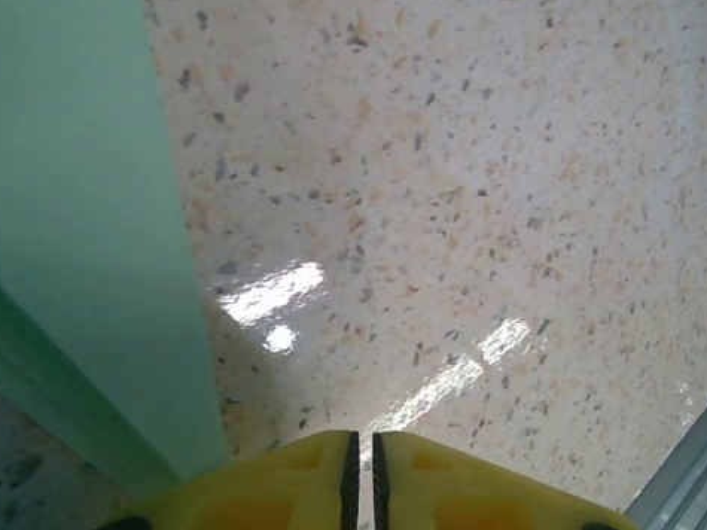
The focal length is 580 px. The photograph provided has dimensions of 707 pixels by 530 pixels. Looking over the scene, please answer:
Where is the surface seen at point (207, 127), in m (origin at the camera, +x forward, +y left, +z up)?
(0.080, 0.020, 0.019)

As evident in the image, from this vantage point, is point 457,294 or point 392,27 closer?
point 392,27

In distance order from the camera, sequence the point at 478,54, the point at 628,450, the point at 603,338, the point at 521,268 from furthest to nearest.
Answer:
the point at 628,450 → the point at 603,338 → the point at 521,268 → the point at 478,54

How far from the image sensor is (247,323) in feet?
0.300

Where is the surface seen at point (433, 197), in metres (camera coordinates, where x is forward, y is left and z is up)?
(0.112, -0.016, 0.013)

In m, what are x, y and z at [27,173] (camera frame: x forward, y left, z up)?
(0.061, 0.035, 0.010)

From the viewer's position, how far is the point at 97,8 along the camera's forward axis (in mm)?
64

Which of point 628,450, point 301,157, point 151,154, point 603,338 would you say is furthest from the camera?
point 628,450

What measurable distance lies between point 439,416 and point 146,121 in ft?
0.290

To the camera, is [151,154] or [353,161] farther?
[353,161]

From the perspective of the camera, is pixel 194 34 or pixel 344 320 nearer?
pixel 194 34

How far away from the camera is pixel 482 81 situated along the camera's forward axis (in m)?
0.114

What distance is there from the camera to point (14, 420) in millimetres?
73

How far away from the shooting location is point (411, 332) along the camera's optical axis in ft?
0.380

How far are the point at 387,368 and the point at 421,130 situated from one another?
0.151 feet

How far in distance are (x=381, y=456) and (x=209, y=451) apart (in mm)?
27

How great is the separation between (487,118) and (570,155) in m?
0.034

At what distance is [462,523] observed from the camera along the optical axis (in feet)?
0.228

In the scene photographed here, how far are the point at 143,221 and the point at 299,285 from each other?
3.1 centimetres

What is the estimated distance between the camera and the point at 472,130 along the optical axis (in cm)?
11.5

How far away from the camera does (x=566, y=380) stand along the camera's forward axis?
16.1cm

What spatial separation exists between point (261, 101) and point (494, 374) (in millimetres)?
87

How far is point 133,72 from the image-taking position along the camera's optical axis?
6.8cm
